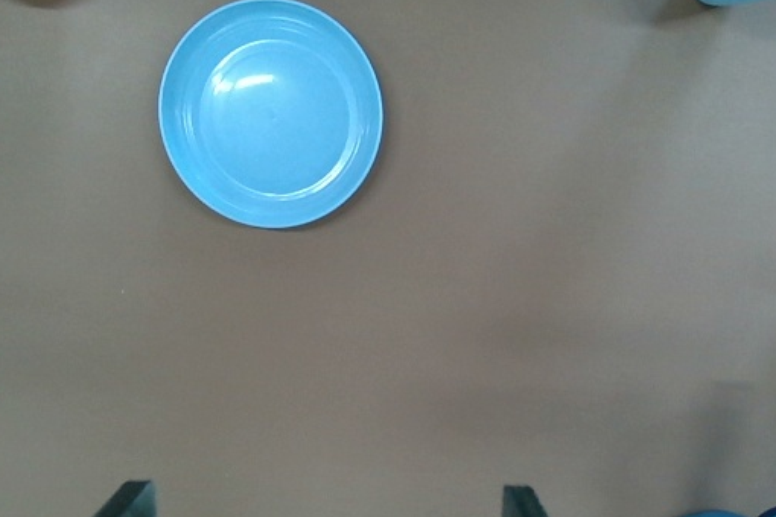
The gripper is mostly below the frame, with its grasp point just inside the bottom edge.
For the blue plate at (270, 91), what's the left/right correction for the gripper? No need to be exact.
Left by 8 cm

Vertical offset of the blue plate w.r.t. gripper axis, tool frame. No need to be exact.
Up by 19 cm

What's the camera depth reading for the blue plate? No need to be exact.
54 cm

